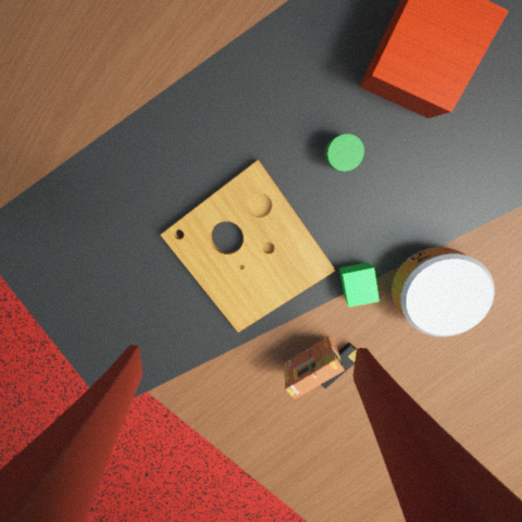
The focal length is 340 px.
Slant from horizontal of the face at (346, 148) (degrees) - 0°
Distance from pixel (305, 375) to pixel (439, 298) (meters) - 0.150 m
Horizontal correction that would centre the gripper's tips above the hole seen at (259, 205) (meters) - 0.040 m
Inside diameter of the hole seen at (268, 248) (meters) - 0.013 m
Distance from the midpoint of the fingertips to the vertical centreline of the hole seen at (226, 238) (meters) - 0.038 m
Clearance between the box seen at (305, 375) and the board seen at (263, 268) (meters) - 0.063 m
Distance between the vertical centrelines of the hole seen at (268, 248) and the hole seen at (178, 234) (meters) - 0.094 m
